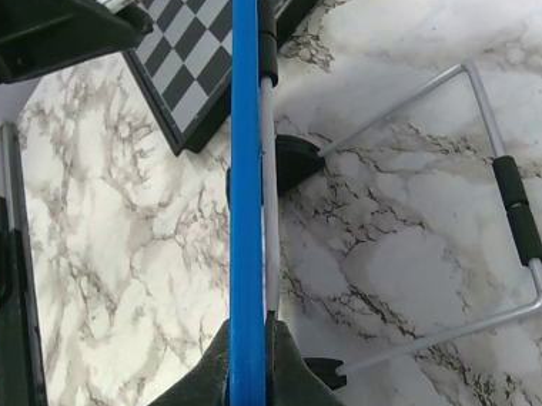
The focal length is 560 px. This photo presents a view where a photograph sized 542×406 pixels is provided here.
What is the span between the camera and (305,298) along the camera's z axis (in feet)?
1.066

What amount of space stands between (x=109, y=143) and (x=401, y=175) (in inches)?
15.28

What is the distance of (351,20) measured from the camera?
399 millimetres

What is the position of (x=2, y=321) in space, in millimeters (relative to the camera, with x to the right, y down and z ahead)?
(-303, 134, 624)

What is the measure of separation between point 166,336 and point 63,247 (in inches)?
9.45

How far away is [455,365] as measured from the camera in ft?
0.807

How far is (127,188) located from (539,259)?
39.3 centimetres

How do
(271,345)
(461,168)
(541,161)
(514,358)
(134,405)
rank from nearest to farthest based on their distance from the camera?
(271,345) → (514,358) → (541,161) → (461,168) → (134,405)

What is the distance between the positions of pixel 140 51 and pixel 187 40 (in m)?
0.087

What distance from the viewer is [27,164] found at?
77.8 centimetres

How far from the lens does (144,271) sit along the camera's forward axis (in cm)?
46.1

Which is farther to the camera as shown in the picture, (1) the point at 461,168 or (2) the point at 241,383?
(1) the point at 461,168

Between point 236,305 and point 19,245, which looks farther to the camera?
point 19,245

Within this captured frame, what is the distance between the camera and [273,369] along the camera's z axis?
0.338ft

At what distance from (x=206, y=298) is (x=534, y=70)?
246 millimetres

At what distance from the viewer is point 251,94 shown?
0.120 metres

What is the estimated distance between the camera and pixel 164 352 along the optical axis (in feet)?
1.312

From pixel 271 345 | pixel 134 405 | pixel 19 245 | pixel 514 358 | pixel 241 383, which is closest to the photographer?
pixel 241 383

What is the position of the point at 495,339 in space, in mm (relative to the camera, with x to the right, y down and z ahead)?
(99, 60, 239)

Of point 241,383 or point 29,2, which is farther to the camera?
point 29,2

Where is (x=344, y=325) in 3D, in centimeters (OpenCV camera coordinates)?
(4.0, 6.7, 29.8)

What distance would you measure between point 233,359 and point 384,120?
0.874 ft

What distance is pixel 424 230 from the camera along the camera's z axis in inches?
11.33
